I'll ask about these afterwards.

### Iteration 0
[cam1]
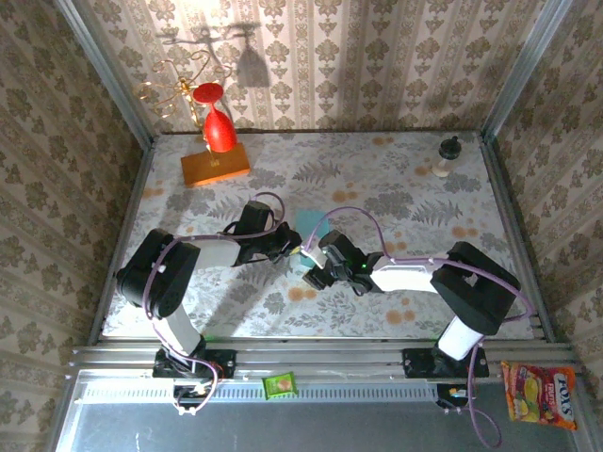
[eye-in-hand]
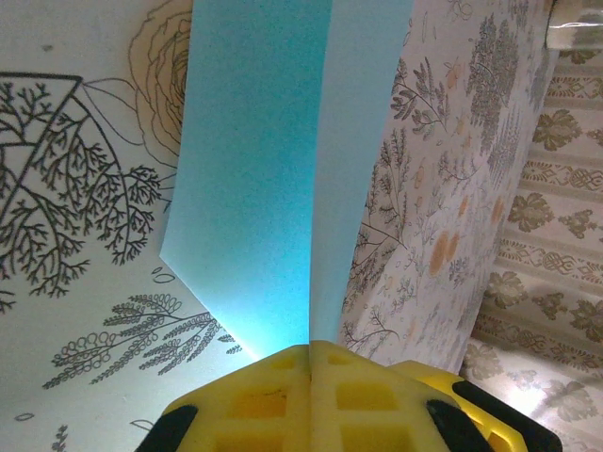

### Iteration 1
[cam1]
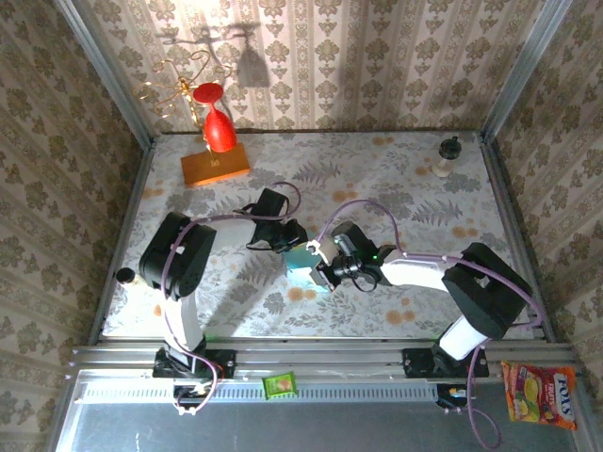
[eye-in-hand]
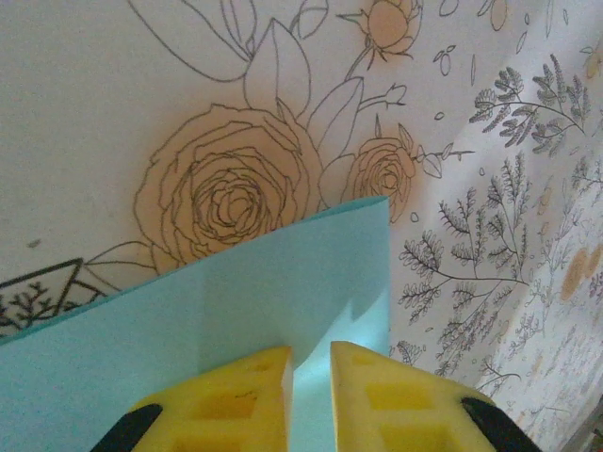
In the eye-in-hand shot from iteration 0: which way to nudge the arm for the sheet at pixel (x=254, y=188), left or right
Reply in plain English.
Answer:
That's left.
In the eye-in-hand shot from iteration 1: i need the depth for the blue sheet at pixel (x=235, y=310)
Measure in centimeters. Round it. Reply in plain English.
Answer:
8 centimetres or so.
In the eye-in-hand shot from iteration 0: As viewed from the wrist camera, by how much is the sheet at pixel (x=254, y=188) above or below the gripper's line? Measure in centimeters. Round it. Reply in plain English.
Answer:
Just 4 centimetres up.
